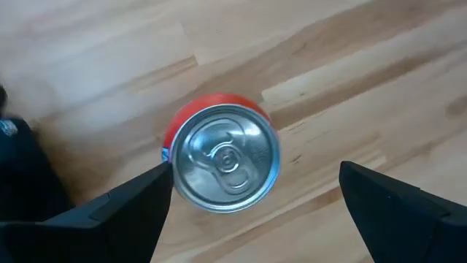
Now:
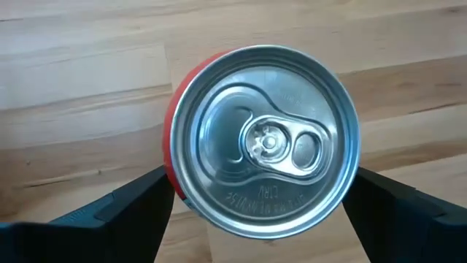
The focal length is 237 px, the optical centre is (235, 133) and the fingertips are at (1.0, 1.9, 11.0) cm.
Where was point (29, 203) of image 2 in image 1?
[111, 173]
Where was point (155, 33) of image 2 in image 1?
[171, 15]
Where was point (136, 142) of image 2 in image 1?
[177, 108]
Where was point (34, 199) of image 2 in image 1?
[115, 169]
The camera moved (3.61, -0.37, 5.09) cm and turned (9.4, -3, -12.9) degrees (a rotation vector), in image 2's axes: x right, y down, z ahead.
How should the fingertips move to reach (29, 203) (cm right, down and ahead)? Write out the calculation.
Same point in image 1: (111, 173)
Lens distortion: small
Without the rotation = (111, 173) rotated by (-9.4, 3, 12.9) degrees = (113, 184)
Disparity in x = 113 - 29 = 84 px
Pixels from centre = 113 - 235 = -122 px
Depth = (focal length × move right - pixels from centre × move ahead) / disparity = (237 × 3.61 - (-122) × 5.09) / 84 = (855.57 - (-620.98)) / 84 = 1476.55 / 84 = 17.6 cm
Right of the camera ≈ -15.5 cm
Down from the camera ≈ 5.3 cm
From the fingertips = (right, down, depth) - fingertips = (-15.5, 5.3, 17.6) - (1.0, 1.9, 11.0) = (-16.5, 3.4, 6.6) cm
Between the fingers? no
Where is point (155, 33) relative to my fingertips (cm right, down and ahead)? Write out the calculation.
Same point in image 1: (171, 15)
Lens distortion: small
Without the rotation = (171, 15) rotated by (-9.4, 3, 12.9) degrees = (209, 52)
Disparity in x = 209 - 155 = 54 px
Pixels from centre = 209 - 235 = -26 px
Depth = (focal length × move right - pixels from centre × move ahead) / disparity = (237 × 3.61 - (-26) × 5.09) / 54 = (855.57 - (-132.34)) / 54 = 987.91 / 54 = 18.3 cm
Right of the camera = (x - centre x) × depth / focal length = (155 - 235) × 18.3 / 237 = -6.2 cm
Down from the camera = (y - centre y) × depth / focal length = (33 - 133) × 18.3 / 237 = -7.7 cm
From the fingertips = (right, down, depth) - fingertips = (-6.2, -7.7, 18.3) - (1.0, 1.9, 11.0) = (-7.2, -9.6, 7.3) cm
Between the fingers? no
